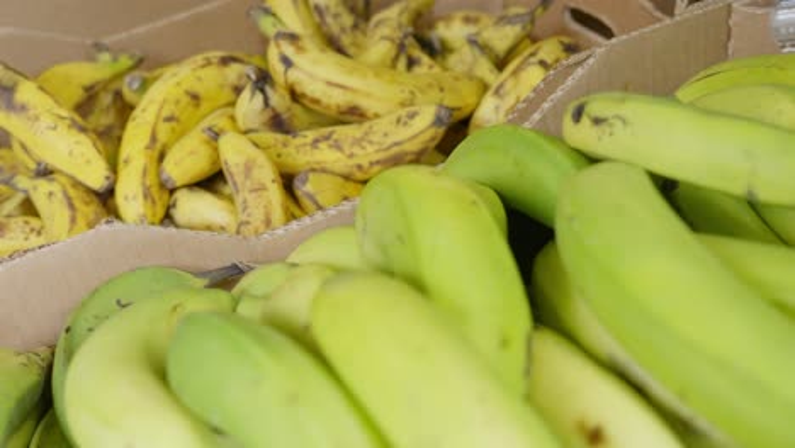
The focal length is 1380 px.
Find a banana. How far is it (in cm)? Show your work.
Location: (467, 246)
Opposite edges: (383, 173), (524, 391)
Size in the image = √((524 - 383)² + (391 - 173)²) = 260 px
True size ≈ 12.8 cm
Distance = focal length × true size / size in the image = 1380 × 12.8 / 260 = 67.9 cm
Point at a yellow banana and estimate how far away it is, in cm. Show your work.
Location: (362, 84)
Opposite edges: (269, 65), (476, 102)
Size in the image = √((476 - 269)² + (102 - 65)²) = 210 px
True size ≈ 18.6 cm
Distance = focal length × true size / size in the image = 1380 × 18.6 / 210 = 122.2 cm
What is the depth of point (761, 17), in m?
1.09
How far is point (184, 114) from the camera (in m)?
1.25
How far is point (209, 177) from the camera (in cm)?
125.2
